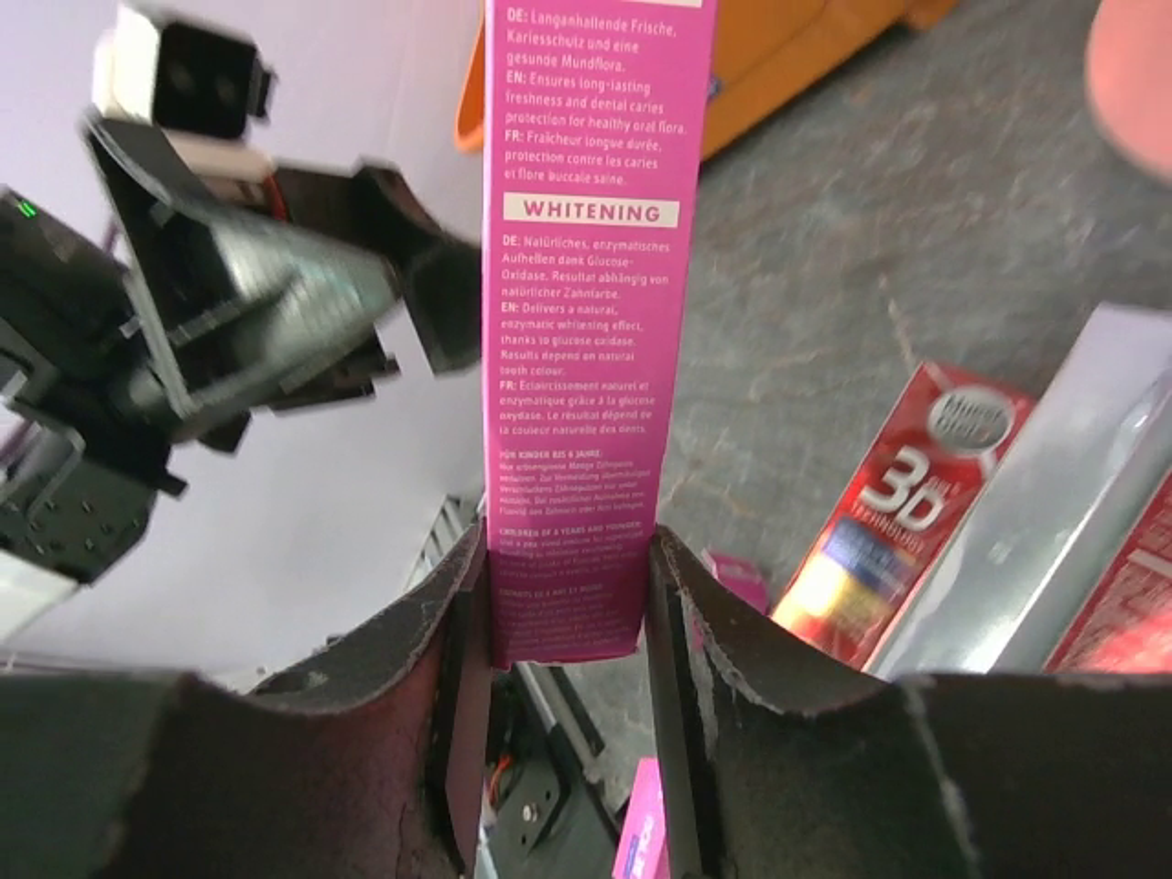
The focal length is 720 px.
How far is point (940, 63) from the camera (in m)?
0.392
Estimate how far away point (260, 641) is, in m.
0.800
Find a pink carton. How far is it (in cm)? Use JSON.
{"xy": [596, 96], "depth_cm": 9.9}
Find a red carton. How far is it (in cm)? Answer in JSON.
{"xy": [949, 429], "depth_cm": 28.4}
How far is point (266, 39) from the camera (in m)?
0.593
